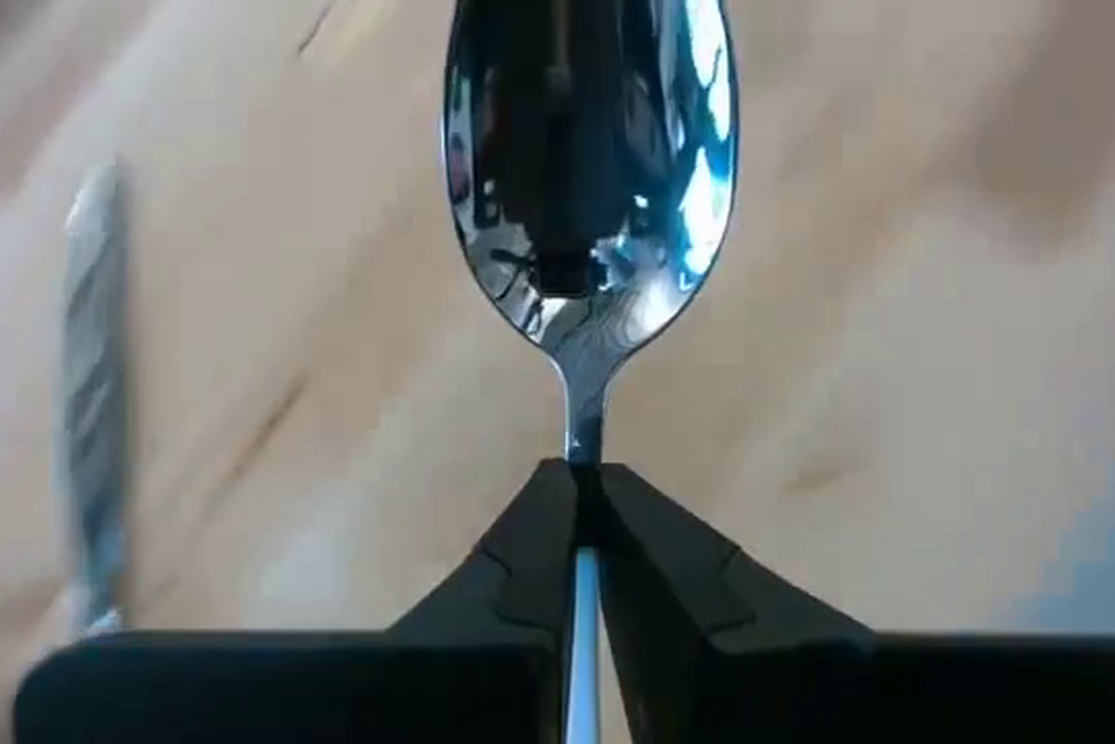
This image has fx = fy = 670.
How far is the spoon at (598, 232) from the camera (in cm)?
10.7
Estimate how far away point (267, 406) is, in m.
0.188
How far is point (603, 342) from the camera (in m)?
0.106
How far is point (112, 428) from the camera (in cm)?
18.7
